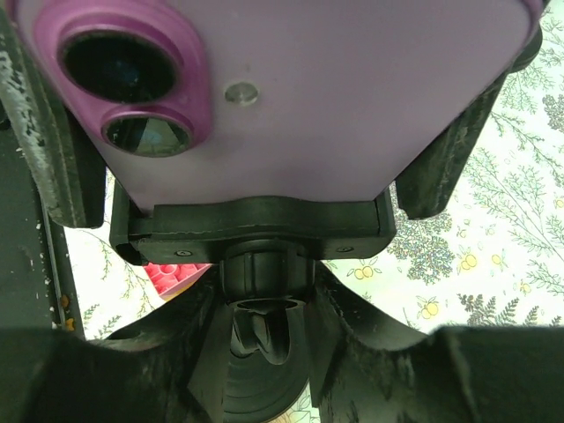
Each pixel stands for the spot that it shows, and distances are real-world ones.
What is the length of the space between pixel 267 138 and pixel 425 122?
1.22 inches

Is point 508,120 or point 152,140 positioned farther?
point 508,120

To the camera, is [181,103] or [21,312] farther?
[21,312]

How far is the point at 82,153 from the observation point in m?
0.072

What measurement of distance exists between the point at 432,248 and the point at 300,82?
1.026ft

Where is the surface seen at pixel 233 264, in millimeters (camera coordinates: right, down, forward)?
(-14, 15, 110)

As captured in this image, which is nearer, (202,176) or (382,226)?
(202,176)

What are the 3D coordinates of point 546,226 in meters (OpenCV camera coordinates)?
(0.249, 0.014, 0.363)

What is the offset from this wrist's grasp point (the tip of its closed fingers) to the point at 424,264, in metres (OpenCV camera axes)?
(0.129, 0.027, 0.186)

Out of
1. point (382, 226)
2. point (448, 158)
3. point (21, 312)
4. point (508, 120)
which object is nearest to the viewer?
point (448, 158)

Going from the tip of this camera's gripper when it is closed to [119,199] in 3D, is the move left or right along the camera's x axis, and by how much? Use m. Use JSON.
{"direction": "left", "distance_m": 0.038}

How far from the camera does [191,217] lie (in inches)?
4.00

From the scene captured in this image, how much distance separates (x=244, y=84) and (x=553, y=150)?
1.452ft

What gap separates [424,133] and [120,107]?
0.190 ft

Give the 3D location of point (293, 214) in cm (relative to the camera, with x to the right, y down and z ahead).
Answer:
(0.3, 0.1, 10.3)

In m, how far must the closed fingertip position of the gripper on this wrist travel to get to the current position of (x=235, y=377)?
0.140

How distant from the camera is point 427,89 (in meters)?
0.066

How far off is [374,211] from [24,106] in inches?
3.43

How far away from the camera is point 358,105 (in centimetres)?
6.9

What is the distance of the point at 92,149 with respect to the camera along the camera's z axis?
7.5 cm

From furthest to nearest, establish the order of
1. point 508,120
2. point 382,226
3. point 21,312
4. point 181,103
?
point 508,120 → point 21,312 → point 382,226 → point 181,103

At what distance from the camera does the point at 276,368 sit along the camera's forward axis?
0.845 ft

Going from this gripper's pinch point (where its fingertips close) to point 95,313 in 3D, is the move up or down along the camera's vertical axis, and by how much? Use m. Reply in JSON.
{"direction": "down", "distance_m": 0.060}

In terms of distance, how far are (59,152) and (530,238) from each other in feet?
1.299

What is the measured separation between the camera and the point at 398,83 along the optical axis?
0.210ft

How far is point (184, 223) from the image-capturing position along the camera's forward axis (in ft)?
0.332

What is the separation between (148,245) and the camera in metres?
0.102
